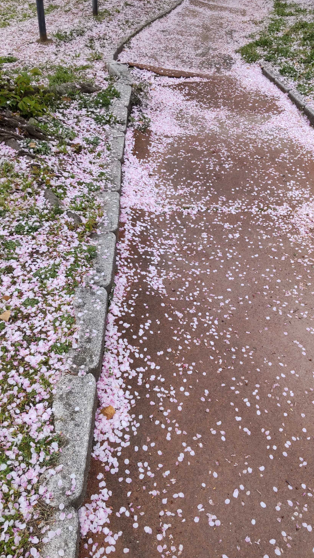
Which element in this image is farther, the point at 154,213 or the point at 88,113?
the point at 88,113

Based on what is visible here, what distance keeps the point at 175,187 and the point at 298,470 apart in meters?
3.81

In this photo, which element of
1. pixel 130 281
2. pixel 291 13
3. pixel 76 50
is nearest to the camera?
pixel 130 281

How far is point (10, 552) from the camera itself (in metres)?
1.88

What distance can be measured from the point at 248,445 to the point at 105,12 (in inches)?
496

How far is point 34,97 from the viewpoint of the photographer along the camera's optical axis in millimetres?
5083

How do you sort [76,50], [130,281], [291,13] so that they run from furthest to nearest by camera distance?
[291,13], [76,50], [130,281]

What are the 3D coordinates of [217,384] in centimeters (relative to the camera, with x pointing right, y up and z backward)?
(49, -84, -306)

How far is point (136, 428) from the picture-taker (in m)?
2.72

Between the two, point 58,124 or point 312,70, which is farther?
point 312,70

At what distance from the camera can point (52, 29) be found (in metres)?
9.46

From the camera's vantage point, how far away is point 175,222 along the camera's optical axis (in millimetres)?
4713

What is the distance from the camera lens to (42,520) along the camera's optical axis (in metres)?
2.00

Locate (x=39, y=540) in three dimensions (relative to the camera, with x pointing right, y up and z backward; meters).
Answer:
(-0.59, -1.31, -1.93)

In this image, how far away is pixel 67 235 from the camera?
3.68 m

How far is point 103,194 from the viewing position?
437 cm

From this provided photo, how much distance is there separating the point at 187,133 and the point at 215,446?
5.42 metres

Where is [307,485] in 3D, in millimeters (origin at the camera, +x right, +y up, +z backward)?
(974, -1332, -2506)

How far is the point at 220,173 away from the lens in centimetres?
566

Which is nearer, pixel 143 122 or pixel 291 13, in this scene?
pixel 143 122

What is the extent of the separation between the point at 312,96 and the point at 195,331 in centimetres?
640

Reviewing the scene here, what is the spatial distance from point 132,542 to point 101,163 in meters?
4.08

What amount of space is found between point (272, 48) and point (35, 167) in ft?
28.5
